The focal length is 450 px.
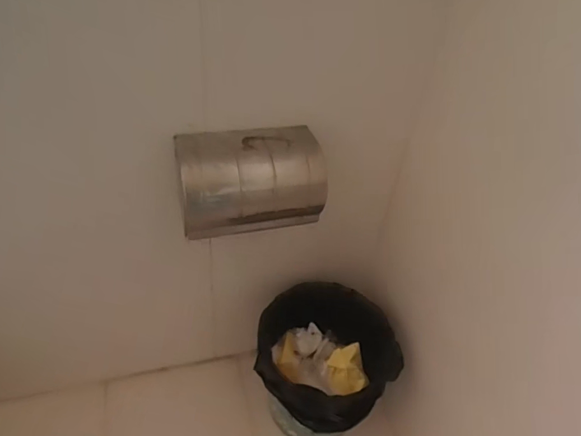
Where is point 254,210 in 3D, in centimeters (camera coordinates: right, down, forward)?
(-5.1, -1.1, 63.9)

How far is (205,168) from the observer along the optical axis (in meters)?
0.600

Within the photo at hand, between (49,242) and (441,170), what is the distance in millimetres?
761

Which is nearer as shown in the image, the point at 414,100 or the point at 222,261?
the point at 414,100

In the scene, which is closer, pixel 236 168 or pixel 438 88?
pixel 236 168

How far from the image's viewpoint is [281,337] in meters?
0.913

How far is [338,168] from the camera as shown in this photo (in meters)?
0.826

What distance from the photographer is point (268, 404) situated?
948 mm

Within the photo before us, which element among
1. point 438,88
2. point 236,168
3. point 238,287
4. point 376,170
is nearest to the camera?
point 236,168

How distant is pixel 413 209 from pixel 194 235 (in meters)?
0.440

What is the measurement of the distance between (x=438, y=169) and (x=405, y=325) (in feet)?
1.152

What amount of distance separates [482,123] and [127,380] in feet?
2.918

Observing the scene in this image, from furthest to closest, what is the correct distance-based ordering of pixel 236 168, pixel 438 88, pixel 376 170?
pixel 376 170 → pixel 438 88 → pixel 236 168

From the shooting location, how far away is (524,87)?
0.708 metres

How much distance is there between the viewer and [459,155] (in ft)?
2.598

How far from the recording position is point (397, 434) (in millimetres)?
949

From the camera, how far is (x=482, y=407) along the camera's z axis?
0.870 m

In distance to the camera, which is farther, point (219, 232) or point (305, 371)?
point (305, 371)

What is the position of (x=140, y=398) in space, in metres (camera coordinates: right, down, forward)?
(-0.327, 0.395, 0.974)

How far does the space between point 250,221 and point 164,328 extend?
0.509 m

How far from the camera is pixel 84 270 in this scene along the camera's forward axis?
37.52 inches

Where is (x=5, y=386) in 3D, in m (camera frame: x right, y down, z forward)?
(-0.597, 0.353, 0.923)

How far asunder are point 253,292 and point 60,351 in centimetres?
46.7
